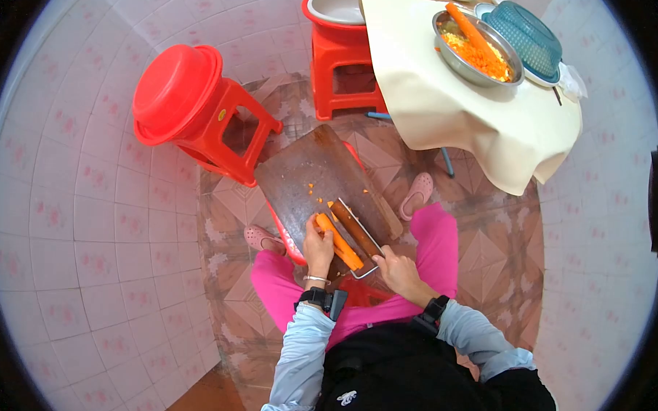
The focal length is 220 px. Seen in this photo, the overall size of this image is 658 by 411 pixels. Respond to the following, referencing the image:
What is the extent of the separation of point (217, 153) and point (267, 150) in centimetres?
39.5

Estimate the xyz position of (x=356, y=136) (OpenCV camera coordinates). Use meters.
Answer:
(0.140, -0.350, 1.105)

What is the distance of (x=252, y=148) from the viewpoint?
3.137 feet

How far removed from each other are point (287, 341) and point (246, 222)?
81.4 cm

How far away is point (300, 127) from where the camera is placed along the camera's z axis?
1131mm

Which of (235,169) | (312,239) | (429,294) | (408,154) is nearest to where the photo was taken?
(429,294)

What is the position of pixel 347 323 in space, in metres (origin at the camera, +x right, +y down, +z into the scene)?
(0.045, 0.289, 0.492)

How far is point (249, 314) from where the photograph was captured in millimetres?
1033

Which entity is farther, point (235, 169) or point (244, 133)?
point (244, 133)

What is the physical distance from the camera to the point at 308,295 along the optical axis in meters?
0.406

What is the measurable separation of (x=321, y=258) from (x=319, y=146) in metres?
0.305

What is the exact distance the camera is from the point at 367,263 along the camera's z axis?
568 millimetres

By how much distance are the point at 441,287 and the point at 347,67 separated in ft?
4.136

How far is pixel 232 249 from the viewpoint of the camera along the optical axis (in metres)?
1.088

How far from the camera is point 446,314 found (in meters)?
0.346

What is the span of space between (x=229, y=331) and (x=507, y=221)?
1.737 meters

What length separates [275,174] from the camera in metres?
0.597

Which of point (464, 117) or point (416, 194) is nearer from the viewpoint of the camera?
point (464, 117)

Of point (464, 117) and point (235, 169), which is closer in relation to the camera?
point (464, 117)

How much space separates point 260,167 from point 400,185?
2.353 feet

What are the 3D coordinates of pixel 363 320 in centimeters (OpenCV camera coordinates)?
(8.6, 28.4, 49.8)

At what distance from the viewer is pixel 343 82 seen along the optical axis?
1.180 m

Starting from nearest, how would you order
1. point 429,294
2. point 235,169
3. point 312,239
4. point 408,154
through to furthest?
point 429,294, point 312,239, point 235,169, point 408,154
